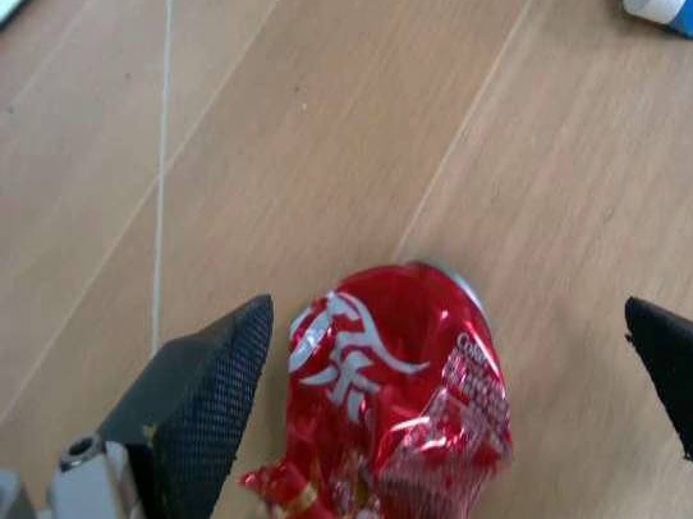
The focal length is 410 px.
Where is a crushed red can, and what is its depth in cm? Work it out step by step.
Pixel: (398, 414)
Edges: (286, 424), (481, 488)
Size in pixels = sqrt((481 - 286)^2 + (488 - 424)^2) = 205 px
Physical size ≈ 7.4 cm
Depth = focal length * physical size / size in pixels = 410 * 7.4 / 205 = 14.8 cm
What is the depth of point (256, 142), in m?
0.24
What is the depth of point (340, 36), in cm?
24.9
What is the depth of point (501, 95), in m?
0.22
